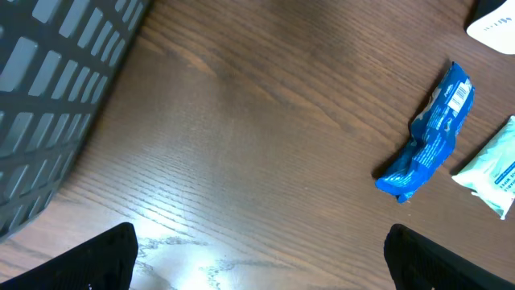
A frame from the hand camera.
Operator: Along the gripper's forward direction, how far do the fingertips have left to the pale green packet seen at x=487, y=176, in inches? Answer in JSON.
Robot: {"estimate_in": 8.6}
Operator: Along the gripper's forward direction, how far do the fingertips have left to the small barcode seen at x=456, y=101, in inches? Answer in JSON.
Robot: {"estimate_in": 8.9}
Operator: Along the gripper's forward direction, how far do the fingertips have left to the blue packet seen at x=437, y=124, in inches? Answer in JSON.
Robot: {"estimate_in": 8.3}
